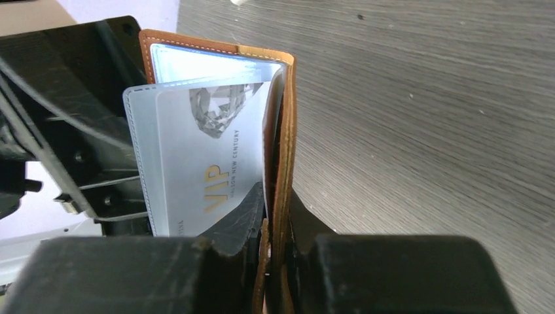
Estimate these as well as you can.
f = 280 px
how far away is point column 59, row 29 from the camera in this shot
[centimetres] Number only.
14.3

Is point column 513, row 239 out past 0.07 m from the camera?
Yep

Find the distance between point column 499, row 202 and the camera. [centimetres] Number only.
15.8

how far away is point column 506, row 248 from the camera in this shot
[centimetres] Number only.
15.6

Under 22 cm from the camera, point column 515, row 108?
Yep

